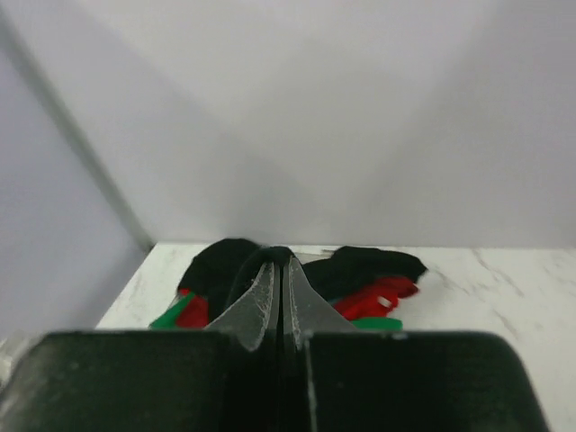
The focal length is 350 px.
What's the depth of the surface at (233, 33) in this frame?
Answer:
0.636 m
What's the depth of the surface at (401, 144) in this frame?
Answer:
0.690 m
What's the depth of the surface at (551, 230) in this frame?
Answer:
0.724 m
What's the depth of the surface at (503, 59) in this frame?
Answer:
0.550 m
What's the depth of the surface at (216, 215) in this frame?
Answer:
0.968 m
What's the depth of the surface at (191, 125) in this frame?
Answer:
0.795 m
